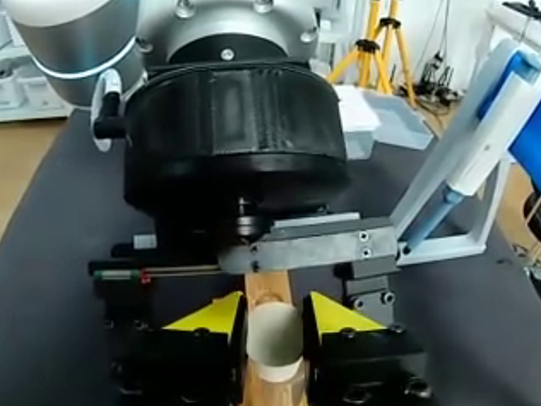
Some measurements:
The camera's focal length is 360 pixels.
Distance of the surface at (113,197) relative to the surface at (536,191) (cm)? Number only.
121.5

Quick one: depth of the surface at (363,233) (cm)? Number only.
14.4

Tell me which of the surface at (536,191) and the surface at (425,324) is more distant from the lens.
surface at (536,191)

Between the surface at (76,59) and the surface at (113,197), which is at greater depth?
surface at (113,197)

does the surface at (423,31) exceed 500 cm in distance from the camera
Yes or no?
no

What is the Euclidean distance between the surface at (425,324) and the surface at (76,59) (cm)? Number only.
40.2

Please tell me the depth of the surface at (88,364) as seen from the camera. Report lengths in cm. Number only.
29.8

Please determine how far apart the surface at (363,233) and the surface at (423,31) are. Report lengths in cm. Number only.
259.2

